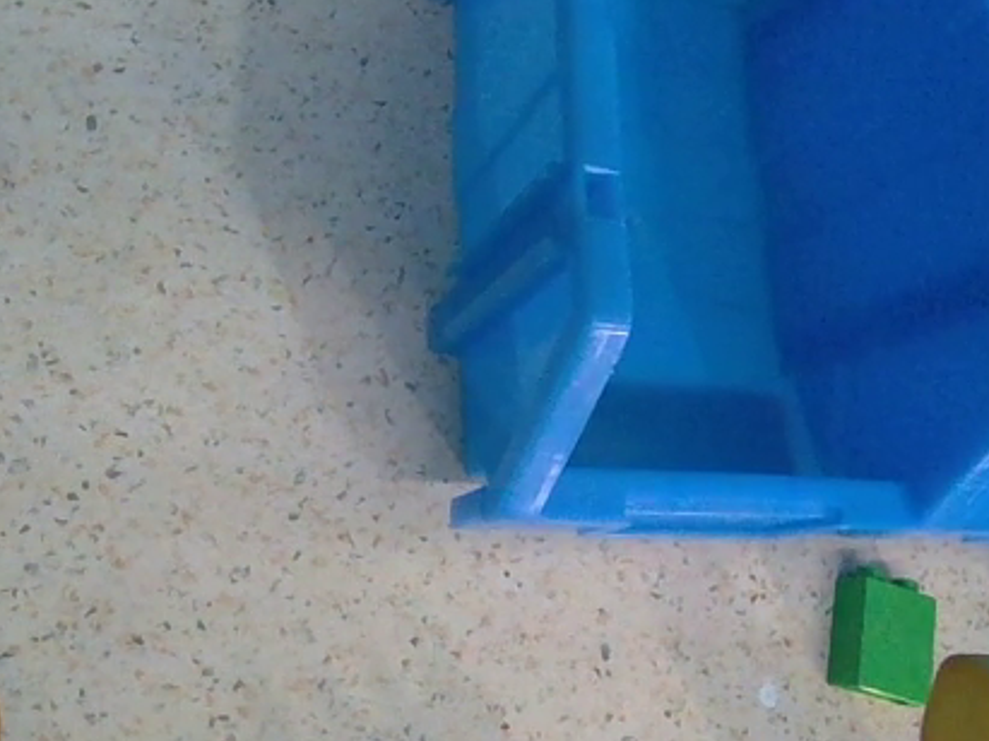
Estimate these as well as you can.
[request] From the camera's view, to reach the bin located at (540, 313), which way must the green brick located at (879, 633) travel horizontally?
[reply] Left.
[request] Moving the bin located at (540, 313) toward the green brick located at (879, 633): up or down, as seen in the picture?
[reply] Down.
